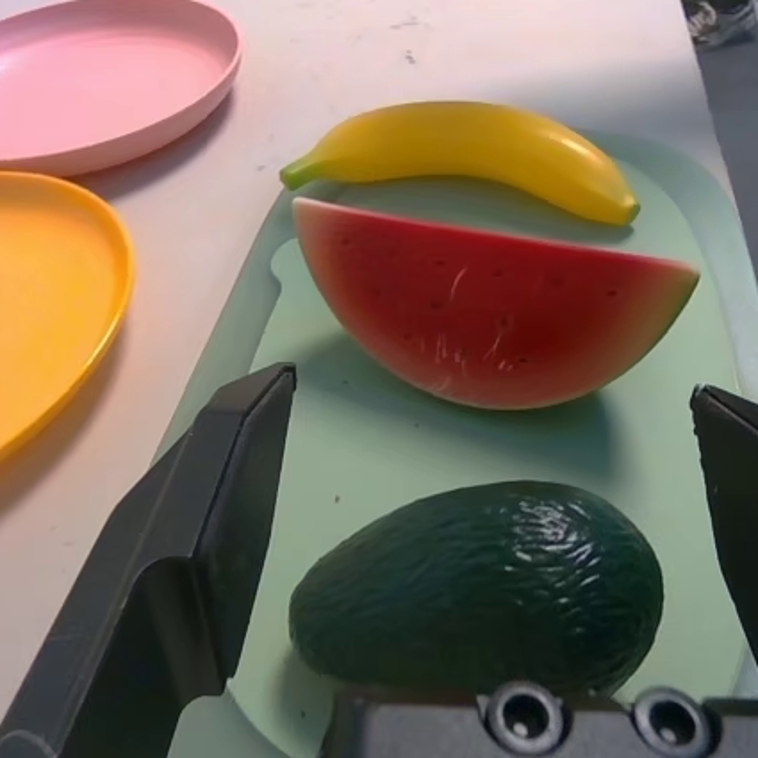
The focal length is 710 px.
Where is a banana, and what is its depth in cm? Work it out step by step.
Pixel: (462, 147)
Opposite edges: (322, 139), (620, 172)
Apparent size = √((620 - 322)² + (172 - 139)²) = 300 px
Physical size ≈ 14.4 cm
Depth = focal length × physical size / apparent size = 710 × 14.4 / 300 = 34.1 cm
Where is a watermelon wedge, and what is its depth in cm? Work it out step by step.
Pixel: (493, 302)
Opposite edges: (320, 291), (654, 346)
Apparent size = √((654 - 320)² + (346 - 291)²) = 338 px
Physical size ≈ 11.3 cm
Depth = focal length × physical size / apparent size = 710 × 11.3 / 338 = 23.7 cm
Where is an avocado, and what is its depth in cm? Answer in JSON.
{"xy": [480, 584], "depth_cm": 15.2}
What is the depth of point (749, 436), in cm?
10.5
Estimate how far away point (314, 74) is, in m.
0.447
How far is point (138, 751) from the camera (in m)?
0.075
